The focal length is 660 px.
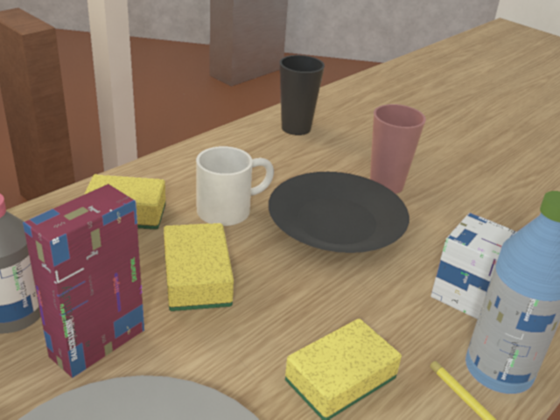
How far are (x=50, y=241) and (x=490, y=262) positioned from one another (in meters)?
0.434

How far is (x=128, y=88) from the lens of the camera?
2383 mm

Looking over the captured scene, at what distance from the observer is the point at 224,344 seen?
0.675m

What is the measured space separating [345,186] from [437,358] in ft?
1.008

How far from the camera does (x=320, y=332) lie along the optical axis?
0.698 meters

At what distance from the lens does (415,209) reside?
0.902 metres

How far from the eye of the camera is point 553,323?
1.961ft

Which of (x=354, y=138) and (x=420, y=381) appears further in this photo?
(x=354, y=138)

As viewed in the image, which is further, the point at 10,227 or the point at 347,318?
the point at 347,318

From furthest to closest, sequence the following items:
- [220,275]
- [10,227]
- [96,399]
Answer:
[220,275] → [10,227] → [96,399]

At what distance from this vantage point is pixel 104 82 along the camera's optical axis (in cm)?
234.8

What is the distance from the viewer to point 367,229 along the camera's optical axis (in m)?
0.849

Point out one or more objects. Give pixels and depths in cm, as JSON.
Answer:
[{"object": "sponge", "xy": [341, 368], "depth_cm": 61.4}, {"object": "cup", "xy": [299, 92], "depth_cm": 100.2}, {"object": "mug", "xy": [227, 189], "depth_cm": 81.1}]

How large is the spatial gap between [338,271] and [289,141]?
31.6 cm

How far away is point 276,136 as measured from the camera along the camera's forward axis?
1.044m

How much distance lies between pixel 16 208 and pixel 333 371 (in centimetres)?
47.3

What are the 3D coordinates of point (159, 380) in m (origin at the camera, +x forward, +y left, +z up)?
(0.603, 0.110, -0.155)

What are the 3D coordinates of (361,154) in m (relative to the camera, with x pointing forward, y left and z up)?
(1.017, -0.126, 0.086)
